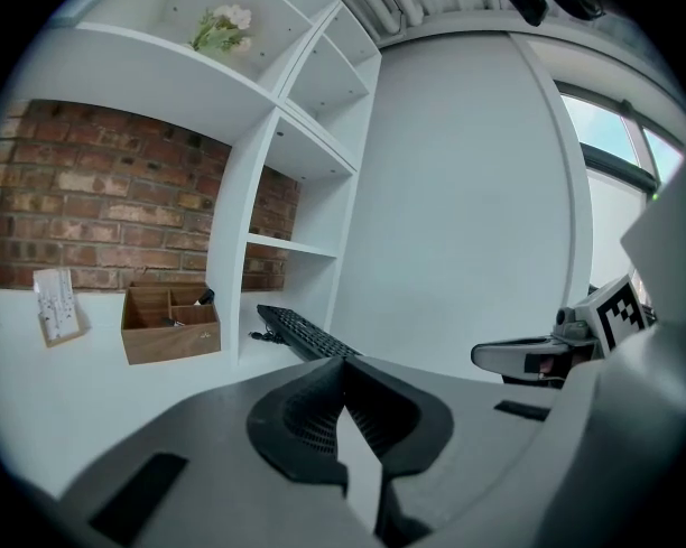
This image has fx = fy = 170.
Prompt: For my depth test, please say which of the spot at (363, 263) and the keyboard located at (305, 331) is the farther object. Answer in JSON.
Response: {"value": "spot at (363, 263)"}

Prompt: Relative to the camera, is the spot at (191, 253) nearer than the spot at (461, 243)? Answer in JSON.
Response: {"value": true}

Prompt: How far from the keyboard located at (305, 331) is the spot at (391, 224)? Report lengths in centimeters. A rough figure will do. Answer in JSON.
Response: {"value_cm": 58}

Prompt: What's the z-distance of the spot at (324, 244) from the camera? Report lengths in centimeters. A rough figure will do. Answer in JSON.
Response: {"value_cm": 50}

Prompt: Estimate the distance from the camera to the spot at (358, 307). Report lengths in centimeters. A rough figure will do. Answer in JSON.
Response: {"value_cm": 82}

Prompt: I want to know how far the spot at (391, 224) is from the camera. Report lengths in centimeters. A rough figure will do. Answer in JSON.
Response: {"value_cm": 74}

